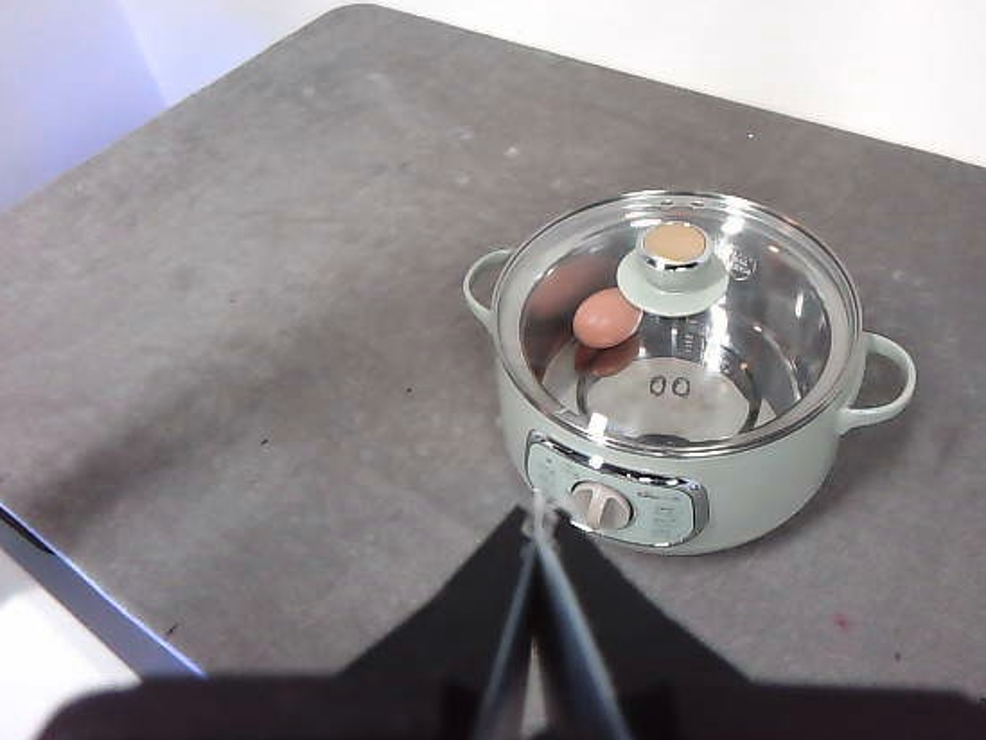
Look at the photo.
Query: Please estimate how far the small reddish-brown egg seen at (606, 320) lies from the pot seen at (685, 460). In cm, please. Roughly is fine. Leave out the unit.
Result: 17
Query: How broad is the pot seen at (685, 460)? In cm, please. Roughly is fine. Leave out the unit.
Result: 25
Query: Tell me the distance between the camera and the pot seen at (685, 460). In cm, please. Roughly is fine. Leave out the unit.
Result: 46
